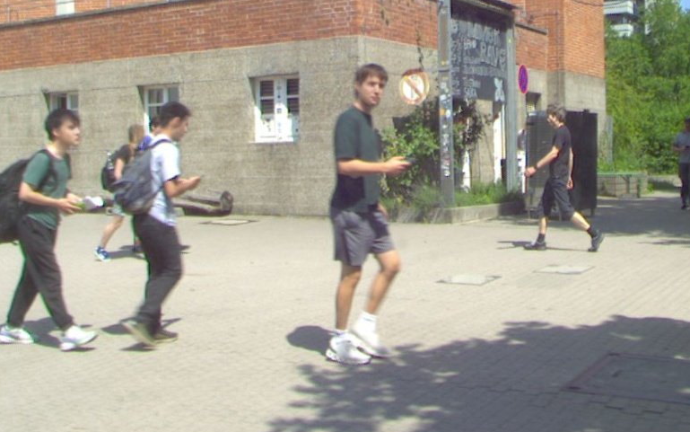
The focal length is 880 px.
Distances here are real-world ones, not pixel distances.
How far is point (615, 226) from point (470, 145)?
407 cm

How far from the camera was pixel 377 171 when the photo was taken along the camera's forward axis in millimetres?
5548

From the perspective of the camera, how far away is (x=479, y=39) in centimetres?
1590

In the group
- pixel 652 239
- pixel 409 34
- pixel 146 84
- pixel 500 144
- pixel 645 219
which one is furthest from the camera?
pixel 500 144

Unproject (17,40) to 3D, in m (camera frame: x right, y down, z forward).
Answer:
(-7.47, -3.86, 20.24)

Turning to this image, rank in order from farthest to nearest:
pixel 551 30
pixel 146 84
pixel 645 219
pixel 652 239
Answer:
pixel 551 30
pixel 146 84
pixel 645 219
pixel 652 239

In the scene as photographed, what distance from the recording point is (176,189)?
6.41 metres

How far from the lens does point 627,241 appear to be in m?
11.5

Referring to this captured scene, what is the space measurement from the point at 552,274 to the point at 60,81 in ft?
45.3

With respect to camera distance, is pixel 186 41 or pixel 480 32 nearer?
pixel 480 32

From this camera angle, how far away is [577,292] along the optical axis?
8.05 m

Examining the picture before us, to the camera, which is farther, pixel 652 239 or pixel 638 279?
pixel 652 239

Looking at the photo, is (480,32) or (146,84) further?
(146,84)

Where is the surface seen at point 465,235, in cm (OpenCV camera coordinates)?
(174, 27, 1265)

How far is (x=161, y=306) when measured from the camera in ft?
21.8

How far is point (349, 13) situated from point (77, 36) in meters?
7.03

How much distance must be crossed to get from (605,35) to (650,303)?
19817mm

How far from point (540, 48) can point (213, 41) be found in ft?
31.0

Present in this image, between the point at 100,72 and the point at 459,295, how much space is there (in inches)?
503

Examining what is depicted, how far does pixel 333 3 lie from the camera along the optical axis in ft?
50.7

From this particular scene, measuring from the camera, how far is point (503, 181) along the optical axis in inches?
675

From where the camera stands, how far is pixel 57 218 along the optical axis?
6.76 metres

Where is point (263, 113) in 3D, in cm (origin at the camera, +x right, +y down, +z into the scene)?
(-154, -190, 1684)
